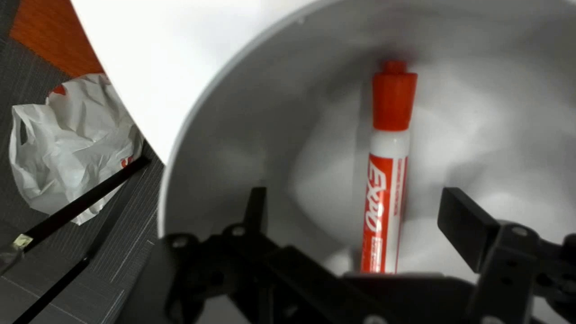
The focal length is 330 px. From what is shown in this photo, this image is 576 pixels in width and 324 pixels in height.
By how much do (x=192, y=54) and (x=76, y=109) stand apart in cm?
72.0

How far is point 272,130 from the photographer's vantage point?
0.454 feet

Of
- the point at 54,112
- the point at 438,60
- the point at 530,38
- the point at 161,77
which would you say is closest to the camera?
the point at 530,38

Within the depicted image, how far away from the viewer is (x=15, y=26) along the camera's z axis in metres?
0.893

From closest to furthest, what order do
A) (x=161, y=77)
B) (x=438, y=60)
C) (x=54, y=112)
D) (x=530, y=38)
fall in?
(x=530, y=38) < (x=438, y=60) < (x=161, y=77) < (x=54, y=112)

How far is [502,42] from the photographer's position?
0.114 meters

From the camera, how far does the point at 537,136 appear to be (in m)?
0.137

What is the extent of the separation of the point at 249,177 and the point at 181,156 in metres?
0.041

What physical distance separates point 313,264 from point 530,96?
109mm

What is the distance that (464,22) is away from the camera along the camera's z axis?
0.363 ft

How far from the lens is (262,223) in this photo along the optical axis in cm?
13.6

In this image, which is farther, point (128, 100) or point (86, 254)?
point (86, 254)

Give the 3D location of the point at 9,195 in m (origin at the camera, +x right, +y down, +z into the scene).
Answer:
(-0.928, 0.109, 1.091)

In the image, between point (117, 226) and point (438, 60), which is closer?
point (438, 60)

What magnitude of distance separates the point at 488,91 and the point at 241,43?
0.112 m

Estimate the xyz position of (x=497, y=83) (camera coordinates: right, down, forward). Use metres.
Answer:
(0.084, -0.032, 0.134)

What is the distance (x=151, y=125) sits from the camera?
17.0 cm

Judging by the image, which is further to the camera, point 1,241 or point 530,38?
point 1,241

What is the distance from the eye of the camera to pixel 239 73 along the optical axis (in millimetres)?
97

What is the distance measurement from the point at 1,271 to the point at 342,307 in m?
0.687

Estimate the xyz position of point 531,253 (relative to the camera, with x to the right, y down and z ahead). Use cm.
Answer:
(7.2, 2.7, 9.9)

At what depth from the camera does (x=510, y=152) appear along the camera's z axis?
5.86 inches

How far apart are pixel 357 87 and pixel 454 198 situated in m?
0.065
